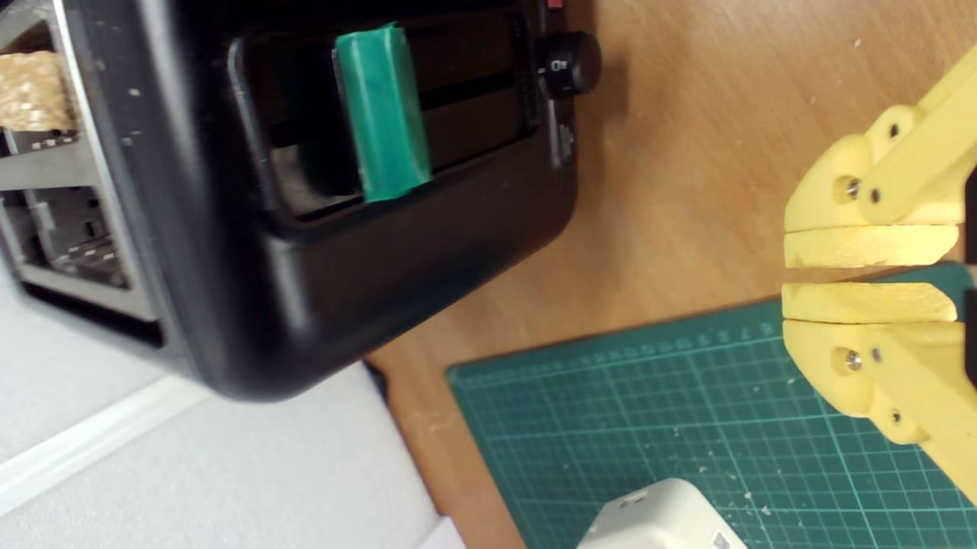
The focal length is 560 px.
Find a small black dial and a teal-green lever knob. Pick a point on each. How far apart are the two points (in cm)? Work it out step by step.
Small black dial: pixel (566, 65), depth ~ 32.4 cm
Teal-green lever knob: pixel (379, 113), depth ~ 21.1 cm
Gap in the image plane ~ 10.8 cm
Depth gap = 32.4 - 21.1 = 11.3 cm
Straight-line distance = sqrt(gap in the image plane**2 + depth gap**2) = sqrt(10.8**2 + 11.3**2) = 15.6 cm
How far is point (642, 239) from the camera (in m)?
0.41
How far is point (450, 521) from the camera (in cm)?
71.8
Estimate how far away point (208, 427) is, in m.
0.57
